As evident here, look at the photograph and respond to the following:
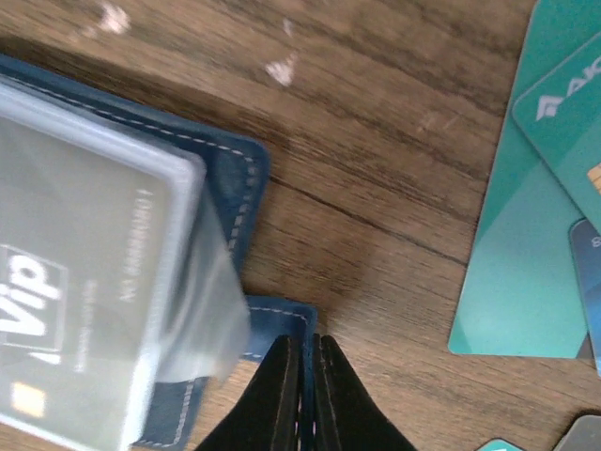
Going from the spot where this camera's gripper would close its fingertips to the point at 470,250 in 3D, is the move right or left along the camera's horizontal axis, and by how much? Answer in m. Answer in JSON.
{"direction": "right", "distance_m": 0.040}

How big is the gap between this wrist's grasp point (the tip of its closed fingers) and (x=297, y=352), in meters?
0.01

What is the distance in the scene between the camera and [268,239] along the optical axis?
0.290ft

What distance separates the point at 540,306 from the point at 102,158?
0.11m

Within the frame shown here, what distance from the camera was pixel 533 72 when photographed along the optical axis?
7.0cm

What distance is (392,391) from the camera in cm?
10.9

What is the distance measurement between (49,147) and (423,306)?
0.09 meters

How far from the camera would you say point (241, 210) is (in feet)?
0.28

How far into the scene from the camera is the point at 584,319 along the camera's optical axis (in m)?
0.09

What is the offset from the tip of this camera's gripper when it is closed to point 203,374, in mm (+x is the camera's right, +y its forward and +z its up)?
(-29, 9, -8)

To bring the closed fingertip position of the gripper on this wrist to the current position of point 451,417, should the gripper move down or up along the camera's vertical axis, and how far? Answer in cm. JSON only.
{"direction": "down", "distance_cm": 2.6}

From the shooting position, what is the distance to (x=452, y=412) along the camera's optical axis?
11.2 centimetres

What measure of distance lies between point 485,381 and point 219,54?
11.1 centimetres

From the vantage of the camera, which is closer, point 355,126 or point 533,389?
point 355,126

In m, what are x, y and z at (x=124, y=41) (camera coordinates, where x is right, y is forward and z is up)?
(-0.034, 0.071, 0.036)

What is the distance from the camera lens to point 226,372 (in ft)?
0.35

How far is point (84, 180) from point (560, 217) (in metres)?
0.10

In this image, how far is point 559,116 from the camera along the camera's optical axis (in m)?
0.07

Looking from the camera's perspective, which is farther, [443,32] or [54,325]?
[54,325]

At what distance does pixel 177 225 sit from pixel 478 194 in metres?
0.07

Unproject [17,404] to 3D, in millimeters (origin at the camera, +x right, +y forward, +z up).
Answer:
(-78, 100, -49)

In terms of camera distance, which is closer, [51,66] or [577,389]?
[51,66]

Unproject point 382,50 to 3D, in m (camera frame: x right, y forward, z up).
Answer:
(0.016, 0.070, 0.034)

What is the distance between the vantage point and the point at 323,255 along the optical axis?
0.09 m
